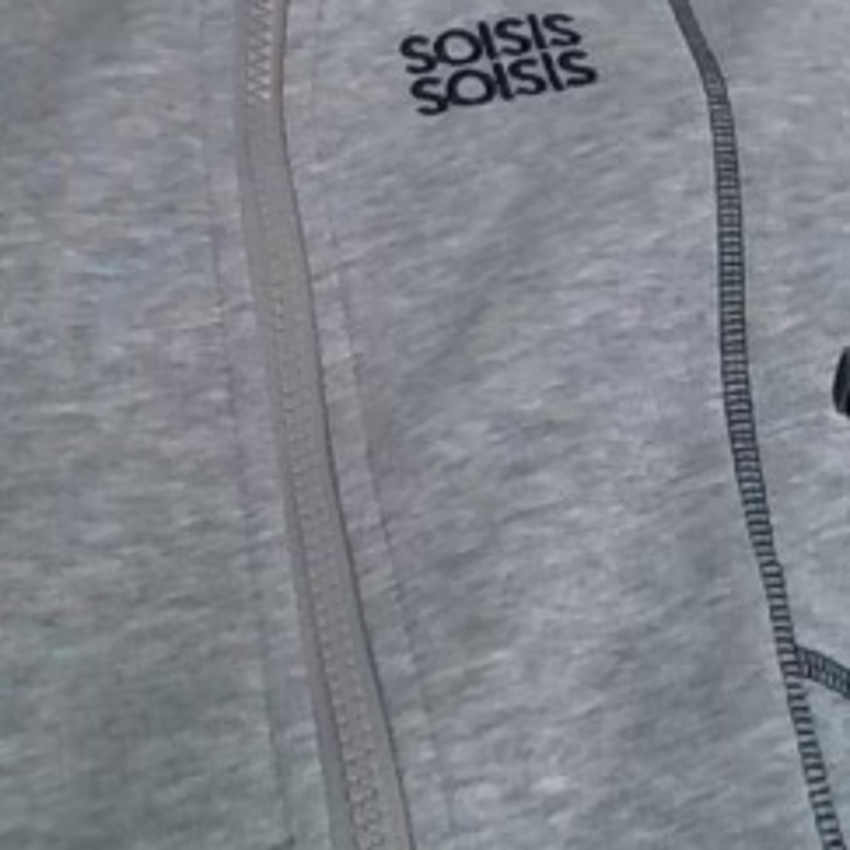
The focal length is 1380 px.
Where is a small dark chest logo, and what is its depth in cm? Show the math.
Pixel: (498, 68)
Edge pixels: (411, 76), (583, 45)
Apparent span = √((583 - 411)² + (76 - 45)²) = 175 px
True span ≈ 4.0 cm
Distance from the camera = focal length × true span / apparent span = 1380 × 4.0 / 175 = 31.5 cm
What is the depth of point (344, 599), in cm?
23.6
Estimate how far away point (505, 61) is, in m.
0.306
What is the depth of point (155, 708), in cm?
22.1
